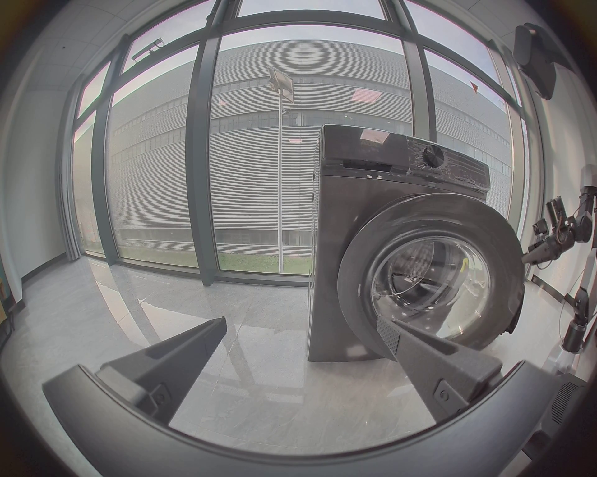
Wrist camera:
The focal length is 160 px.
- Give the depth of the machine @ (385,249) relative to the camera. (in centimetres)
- Roughly 38.1 centimetres from the viewpoint.
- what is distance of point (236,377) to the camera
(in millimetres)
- Approximately 491 millimetres.
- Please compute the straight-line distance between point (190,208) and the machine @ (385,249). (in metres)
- 1.071 metres
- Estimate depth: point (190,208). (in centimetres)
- It's roughly 90.8 centimetres from the lens.
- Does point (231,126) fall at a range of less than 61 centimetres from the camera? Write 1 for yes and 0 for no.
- 0
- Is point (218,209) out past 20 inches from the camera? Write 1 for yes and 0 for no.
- 1
